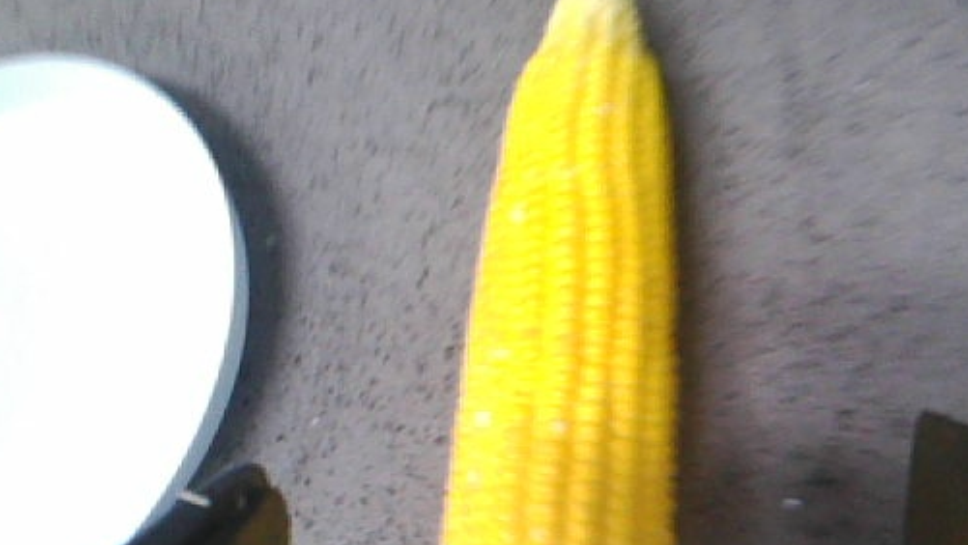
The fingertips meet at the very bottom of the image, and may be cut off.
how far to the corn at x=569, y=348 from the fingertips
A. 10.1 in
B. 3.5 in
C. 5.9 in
B
